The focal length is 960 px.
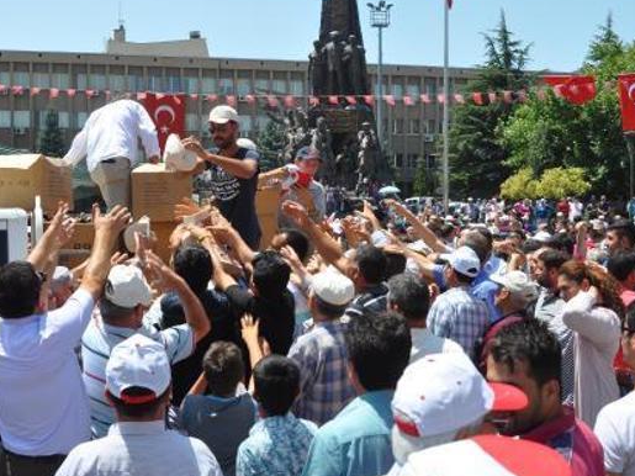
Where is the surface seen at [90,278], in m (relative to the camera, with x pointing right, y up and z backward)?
(-1.01, -0.18, -4.25)

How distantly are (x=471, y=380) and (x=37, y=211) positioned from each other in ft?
17.6

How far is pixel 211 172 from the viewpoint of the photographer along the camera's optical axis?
28.8 feet

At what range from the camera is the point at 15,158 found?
7.75 metres

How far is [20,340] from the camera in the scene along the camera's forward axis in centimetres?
392

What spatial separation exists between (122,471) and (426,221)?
11.5m

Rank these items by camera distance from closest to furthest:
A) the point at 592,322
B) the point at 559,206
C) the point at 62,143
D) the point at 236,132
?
the point at 592,322 → the point at 236,132 → the point at 559,206 → the point at 62,143

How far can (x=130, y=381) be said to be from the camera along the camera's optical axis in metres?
3.26

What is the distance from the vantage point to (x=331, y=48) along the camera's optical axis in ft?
135

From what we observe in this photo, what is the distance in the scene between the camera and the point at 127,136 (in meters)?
7.99

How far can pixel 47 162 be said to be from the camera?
797cm

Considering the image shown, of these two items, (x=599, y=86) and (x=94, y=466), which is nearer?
(x=94, y=466)

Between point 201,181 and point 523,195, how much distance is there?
38.2 metres

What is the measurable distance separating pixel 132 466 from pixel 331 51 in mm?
39116

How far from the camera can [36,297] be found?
4.03 m

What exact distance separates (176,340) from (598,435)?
1.99 meters

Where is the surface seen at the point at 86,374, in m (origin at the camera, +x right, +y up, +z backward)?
(-1.08, -0.64, -4.48)

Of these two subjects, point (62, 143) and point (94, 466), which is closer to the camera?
point (94, 466)

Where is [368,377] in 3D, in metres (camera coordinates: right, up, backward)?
(0.19, -0.53, -3.60)

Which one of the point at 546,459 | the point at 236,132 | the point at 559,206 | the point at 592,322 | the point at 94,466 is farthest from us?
the point at 559,206

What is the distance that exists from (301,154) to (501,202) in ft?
110

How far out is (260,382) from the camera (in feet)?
13.1

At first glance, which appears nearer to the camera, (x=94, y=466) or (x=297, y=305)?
(x=94, y=466)
